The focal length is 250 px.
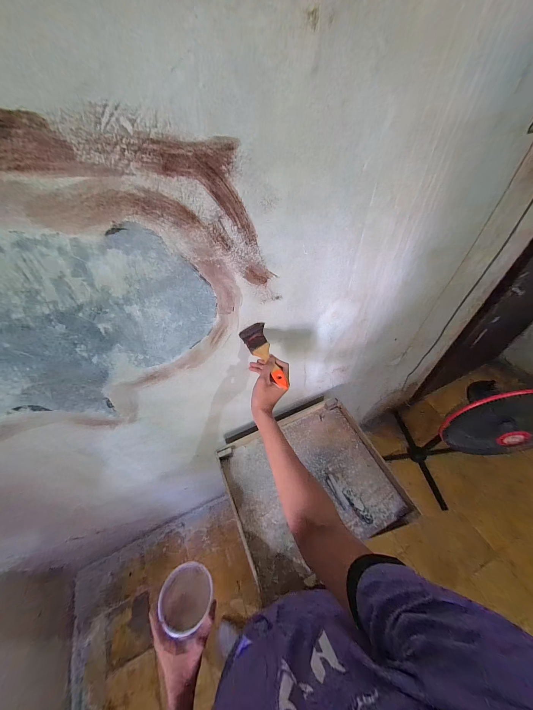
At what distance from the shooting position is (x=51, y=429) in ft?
1.916

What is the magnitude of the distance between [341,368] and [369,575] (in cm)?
75.5

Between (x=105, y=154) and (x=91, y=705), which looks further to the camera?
(x=91, y=705)

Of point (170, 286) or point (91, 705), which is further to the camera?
point (91, 705)

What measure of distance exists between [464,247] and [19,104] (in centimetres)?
102.8

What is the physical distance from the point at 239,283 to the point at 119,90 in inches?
11.92

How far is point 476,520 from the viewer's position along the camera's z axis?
1.348m

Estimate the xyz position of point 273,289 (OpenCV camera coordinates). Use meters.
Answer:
(0.017, -0.150, 0.571)

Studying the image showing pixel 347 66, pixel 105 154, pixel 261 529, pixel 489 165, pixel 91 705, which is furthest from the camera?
pixel 91 705

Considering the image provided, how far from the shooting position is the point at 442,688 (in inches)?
6.98

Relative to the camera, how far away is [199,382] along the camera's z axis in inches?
27.05

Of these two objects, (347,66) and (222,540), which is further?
(222,540)

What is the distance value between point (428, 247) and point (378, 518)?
0.819 m

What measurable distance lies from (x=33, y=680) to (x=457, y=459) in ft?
6.974

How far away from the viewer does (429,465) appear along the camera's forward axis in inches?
60.33

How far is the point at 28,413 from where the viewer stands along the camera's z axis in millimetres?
525

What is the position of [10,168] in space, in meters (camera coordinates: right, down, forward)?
(-0.290, -0.212, 0.285)

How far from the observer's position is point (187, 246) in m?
0.428

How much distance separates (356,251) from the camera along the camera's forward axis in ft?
1.953

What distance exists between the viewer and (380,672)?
209 mm

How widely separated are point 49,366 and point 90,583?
1.328m

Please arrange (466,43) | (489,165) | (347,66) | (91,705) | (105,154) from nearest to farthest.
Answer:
(105,154) → (347,66) → (466,43) → (489,165) → (91,705)

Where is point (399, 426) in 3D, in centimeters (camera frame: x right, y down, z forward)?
(88.4, 47.8, 167.0)
